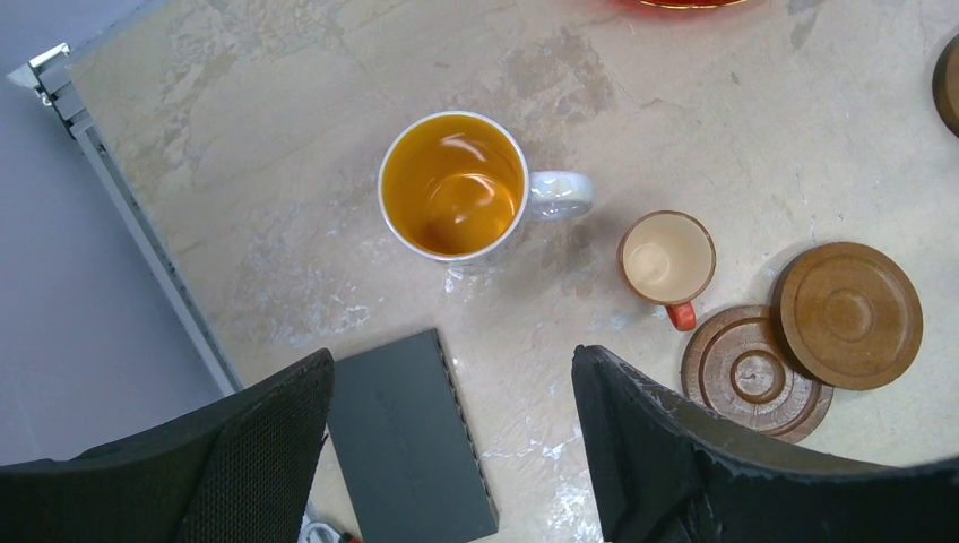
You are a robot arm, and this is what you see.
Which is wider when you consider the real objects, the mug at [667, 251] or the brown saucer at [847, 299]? the brown saucer
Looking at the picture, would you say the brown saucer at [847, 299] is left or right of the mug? right
